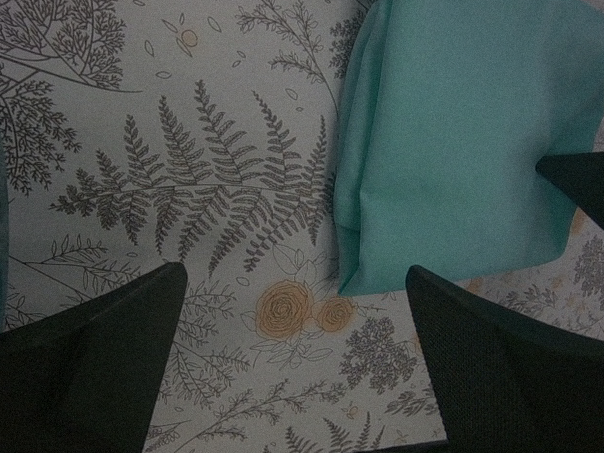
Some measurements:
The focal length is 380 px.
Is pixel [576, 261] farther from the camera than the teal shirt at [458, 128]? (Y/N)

Y

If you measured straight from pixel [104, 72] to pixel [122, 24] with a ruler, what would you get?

2.2 cm

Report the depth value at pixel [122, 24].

16.2 cm

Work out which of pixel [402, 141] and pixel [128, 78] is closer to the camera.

Pixel [128, 78]

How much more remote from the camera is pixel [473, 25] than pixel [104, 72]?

6.9 cm

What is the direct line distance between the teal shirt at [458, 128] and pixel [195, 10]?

16.9 cm

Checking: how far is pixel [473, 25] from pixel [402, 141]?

9.0 cm

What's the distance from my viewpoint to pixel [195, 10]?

17.4 cm

